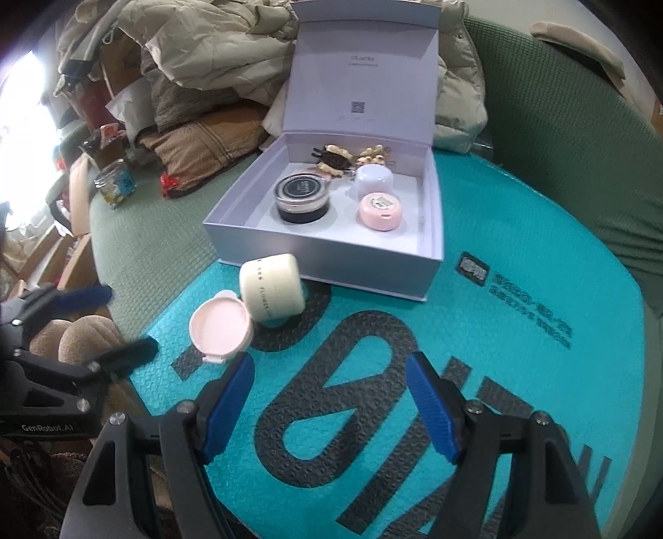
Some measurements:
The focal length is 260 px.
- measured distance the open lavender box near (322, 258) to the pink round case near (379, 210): 0.097 m
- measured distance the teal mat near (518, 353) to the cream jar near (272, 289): 0.238 m
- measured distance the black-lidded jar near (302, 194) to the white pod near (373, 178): 0.085 m
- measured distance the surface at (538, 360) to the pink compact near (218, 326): 0.312 m
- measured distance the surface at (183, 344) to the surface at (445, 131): 0.493 m
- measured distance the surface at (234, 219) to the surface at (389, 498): 0.306 m
